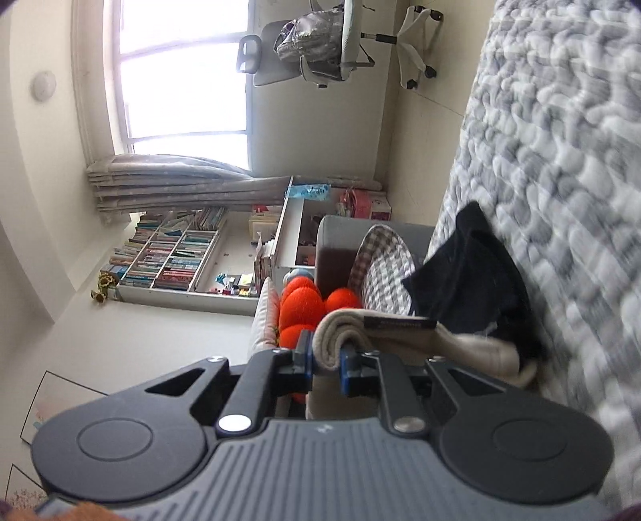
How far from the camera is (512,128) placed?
0.175 meters

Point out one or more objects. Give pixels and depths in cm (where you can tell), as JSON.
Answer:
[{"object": "checked cushion", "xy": [380, 276], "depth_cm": 74.3}, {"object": "white office chair", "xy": [351, 33], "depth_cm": 102.6}, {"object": "black garment", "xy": [468, 281], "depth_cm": 20.9}, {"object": "cream garment", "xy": [461, 344]}]

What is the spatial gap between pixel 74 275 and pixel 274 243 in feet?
5.566

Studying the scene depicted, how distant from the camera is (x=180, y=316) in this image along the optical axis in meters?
1.567

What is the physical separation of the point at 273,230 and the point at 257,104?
3.013ft

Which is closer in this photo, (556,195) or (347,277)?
(556,195)

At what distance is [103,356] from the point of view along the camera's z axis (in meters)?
1.261

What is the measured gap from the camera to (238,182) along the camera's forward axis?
2.069 m

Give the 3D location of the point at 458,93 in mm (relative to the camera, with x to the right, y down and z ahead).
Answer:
(541, -687, 953)

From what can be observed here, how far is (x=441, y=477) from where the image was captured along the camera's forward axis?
0.130 ft

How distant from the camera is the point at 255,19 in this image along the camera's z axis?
4.731 ft

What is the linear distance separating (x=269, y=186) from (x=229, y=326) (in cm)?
106.7

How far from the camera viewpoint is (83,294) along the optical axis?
158.8cm

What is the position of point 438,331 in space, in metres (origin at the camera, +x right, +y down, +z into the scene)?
(0.055, 0.030, 0.130)

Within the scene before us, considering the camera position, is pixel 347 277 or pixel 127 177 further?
pixel 127 177

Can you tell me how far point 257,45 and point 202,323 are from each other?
5.505 ft

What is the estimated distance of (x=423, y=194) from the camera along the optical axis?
1.398 meters

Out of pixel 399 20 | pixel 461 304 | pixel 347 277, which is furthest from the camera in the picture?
pixel 399 20
